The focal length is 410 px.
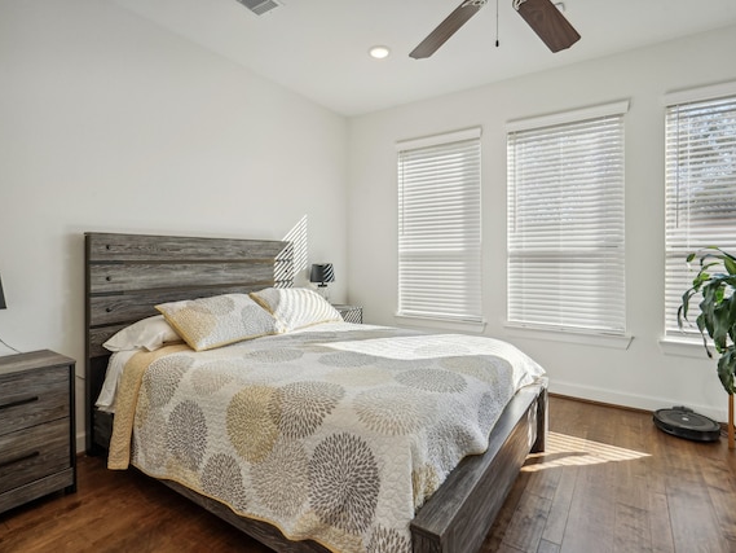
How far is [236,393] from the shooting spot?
68.5 inches

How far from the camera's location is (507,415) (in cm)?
196

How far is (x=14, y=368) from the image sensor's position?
1.93m

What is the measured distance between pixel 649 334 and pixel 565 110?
6.31 feet

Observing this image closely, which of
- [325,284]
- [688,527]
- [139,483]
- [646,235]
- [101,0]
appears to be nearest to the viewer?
[688,527]

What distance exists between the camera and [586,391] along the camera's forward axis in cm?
335

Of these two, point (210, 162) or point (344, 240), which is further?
point (344, 240)

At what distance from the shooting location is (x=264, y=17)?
274 cm

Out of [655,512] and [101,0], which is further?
[101,0]

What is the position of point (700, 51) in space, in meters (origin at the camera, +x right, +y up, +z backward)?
(2.39, 1.61, -2.86)

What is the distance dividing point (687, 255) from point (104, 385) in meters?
3.98

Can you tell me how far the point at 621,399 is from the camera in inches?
126

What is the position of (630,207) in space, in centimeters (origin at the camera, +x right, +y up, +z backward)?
(205, 53, -312)

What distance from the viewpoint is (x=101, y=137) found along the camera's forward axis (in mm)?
2591

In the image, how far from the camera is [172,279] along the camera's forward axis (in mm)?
2864

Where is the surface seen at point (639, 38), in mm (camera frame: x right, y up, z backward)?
(1990, 1743, -2929)

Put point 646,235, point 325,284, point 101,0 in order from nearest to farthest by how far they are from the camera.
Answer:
point 101,0 → point 646,235 → point 325,284

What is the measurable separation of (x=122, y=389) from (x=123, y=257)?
2.79ft

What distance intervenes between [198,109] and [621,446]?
3.79 meters

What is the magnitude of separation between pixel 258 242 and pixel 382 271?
1.47m

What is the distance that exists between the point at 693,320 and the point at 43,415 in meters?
4.07

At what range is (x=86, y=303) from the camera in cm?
250
